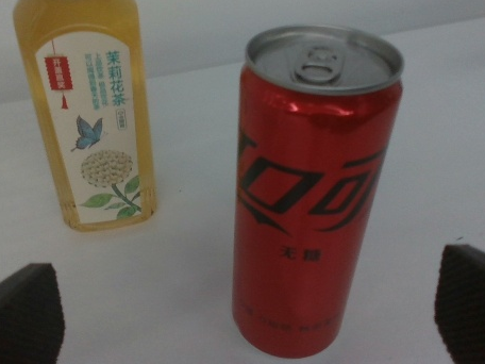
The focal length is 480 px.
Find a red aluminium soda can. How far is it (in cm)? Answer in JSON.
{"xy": [320, 87], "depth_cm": 14.7}
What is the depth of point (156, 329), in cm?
25.0
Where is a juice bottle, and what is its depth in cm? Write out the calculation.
Pixel: (74, 16)
Opposite edges: (35, 108), (144, 97)
Span in pixels = sqrt((144 - 35)^2 + (108 - 97)^2) = 110 px
True span ≈ 5.5 cm
Depth = focal length * true span / span in pixels = 480 * 5.5 / 110 = 24.0 cm
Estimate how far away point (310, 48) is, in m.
0.172
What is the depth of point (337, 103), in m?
0.150
